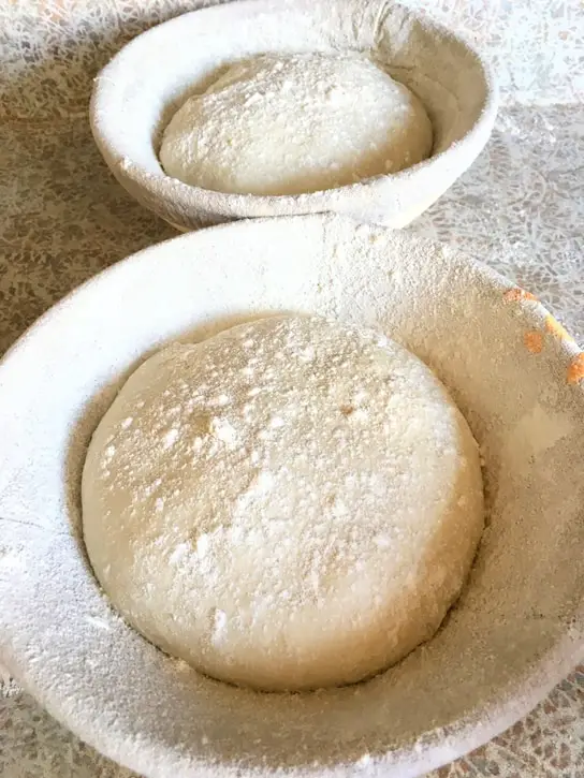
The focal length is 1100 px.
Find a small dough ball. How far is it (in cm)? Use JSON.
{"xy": [282, 503], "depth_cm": 44.9}
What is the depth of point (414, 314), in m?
0.523
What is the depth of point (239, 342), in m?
0.505
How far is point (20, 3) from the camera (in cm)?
66.8
